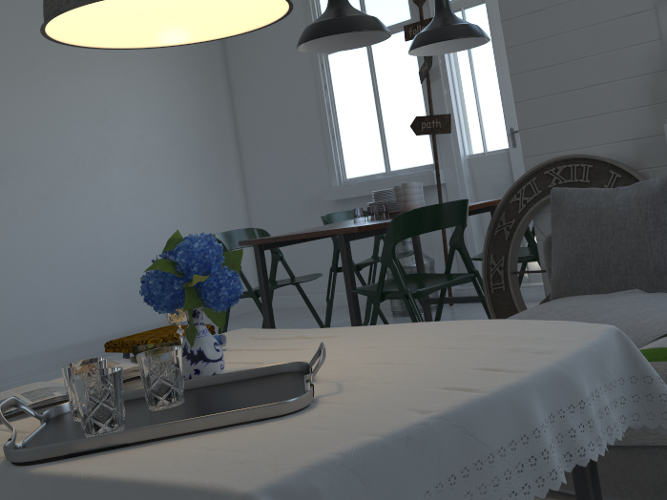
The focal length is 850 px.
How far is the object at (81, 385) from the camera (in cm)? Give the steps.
Edges: (83, 359), (83, 418)
True span ≈ 12.6 cm
Apparent span = 418 - 359 = 59 px
Distance from the camera = focal length * true span / apparent span = 850 * 12.6 / 59 = 181.5 cm
